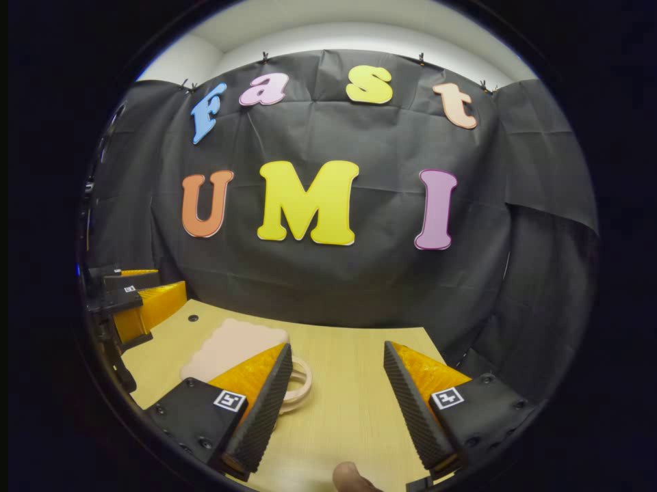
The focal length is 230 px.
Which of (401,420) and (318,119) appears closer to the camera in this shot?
(401,420)

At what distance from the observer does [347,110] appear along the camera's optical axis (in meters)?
0.682

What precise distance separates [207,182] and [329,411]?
963 mm

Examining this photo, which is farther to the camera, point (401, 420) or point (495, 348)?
point (495, 348)

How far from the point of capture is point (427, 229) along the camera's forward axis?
72.3 cm

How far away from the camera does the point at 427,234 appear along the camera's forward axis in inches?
28.57

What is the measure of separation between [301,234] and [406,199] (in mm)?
380

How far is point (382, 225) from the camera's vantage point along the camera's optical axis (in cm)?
73.8

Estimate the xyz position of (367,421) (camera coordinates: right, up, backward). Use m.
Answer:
(0.086, -0.445, -0.351)

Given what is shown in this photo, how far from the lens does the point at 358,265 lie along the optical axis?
2.487ft

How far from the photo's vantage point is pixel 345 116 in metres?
0.690

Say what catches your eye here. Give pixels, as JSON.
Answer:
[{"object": "handle", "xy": [300, 385]}, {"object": "suitcase", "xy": [235, 348]}]

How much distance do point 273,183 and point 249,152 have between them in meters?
0.189

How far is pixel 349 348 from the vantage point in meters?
0.668

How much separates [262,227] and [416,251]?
0.547 meters

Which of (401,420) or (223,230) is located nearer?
(401,420)

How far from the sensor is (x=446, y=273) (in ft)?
2.485

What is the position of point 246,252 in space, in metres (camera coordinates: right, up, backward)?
(-0.309, -0.022, -0.807)
